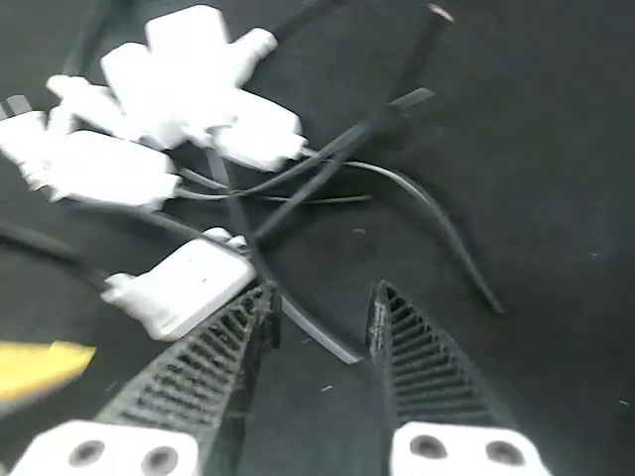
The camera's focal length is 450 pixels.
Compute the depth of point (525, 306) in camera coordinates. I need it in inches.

7.8 inches

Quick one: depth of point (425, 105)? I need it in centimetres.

22.4 centimetres

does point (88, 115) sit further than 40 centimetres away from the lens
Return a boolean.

false

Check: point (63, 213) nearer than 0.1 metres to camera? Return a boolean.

false

